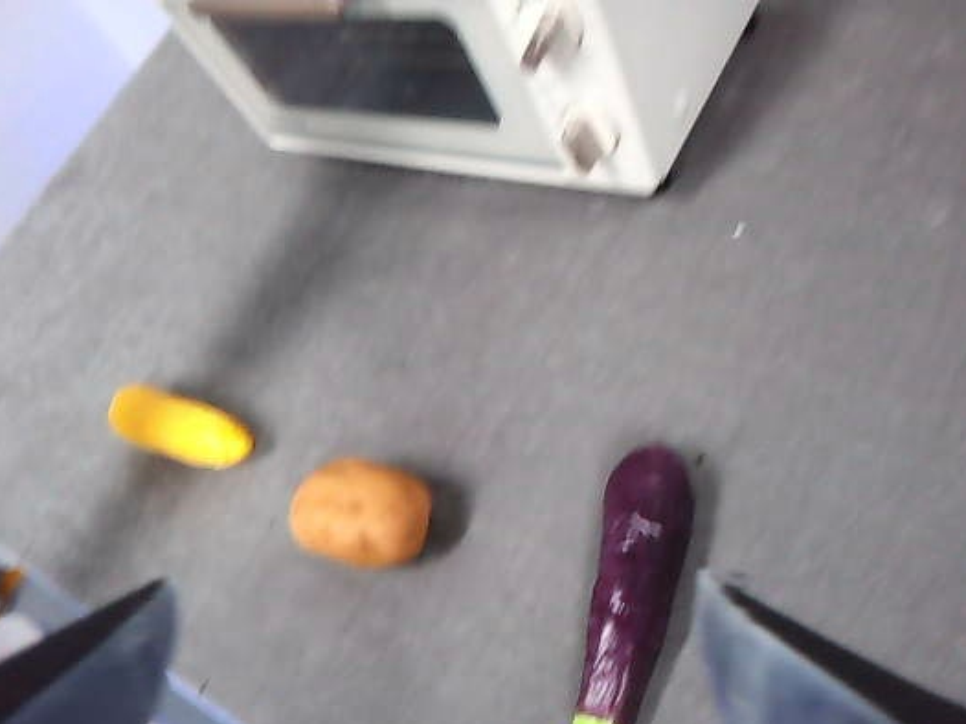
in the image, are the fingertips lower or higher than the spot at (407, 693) Higher
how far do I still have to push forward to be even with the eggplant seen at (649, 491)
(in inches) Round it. 10 in
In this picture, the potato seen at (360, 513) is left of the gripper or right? Left
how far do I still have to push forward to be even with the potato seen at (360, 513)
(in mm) 299 mm
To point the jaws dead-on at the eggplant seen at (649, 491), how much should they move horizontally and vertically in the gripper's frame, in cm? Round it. 10 cm right, 10 cm down
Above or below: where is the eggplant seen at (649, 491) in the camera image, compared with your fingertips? Above
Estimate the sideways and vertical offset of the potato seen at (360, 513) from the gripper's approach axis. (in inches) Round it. 2 in left, 5 in down
